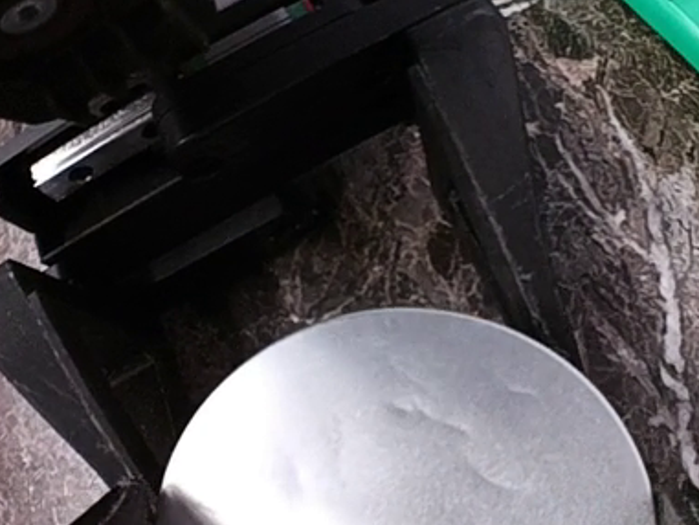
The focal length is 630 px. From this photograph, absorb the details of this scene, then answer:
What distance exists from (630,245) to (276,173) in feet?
0.341

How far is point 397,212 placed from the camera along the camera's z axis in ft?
0.604

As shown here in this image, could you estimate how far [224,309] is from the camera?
0.596 feet

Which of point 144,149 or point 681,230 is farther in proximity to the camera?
point 681,230

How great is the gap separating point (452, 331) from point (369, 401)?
17 mm

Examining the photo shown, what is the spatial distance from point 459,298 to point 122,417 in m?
0.096

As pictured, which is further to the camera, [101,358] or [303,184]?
[303,184]

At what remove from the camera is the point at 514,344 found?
0.099m

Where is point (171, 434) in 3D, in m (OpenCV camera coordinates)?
(-0.043, 0.042, 0.146)

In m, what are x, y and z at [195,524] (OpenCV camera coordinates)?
(-0.025, 0.043, 0.095)

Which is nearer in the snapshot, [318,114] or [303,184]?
[318,114]

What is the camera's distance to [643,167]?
18.0 cm

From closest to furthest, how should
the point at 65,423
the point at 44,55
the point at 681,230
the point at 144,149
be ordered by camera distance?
the point at 44,55 → the point at 65,423 → the point at 144,149 → the point at 681,230

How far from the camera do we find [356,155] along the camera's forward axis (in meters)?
0.193

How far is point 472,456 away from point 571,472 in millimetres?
16

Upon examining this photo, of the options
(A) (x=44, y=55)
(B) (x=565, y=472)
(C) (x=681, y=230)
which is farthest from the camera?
(C) (x=681, y=230)

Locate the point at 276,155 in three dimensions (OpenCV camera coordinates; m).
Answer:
(-0.017, -0.024, 0.139)

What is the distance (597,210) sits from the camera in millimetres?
177

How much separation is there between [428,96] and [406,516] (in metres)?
0.072

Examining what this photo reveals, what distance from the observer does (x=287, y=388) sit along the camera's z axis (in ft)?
0.332

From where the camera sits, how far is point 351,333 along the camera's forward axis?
103 millimetres

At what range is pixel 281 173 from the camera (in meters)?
0.152

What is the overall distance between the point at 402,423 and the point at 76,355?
0.066 m
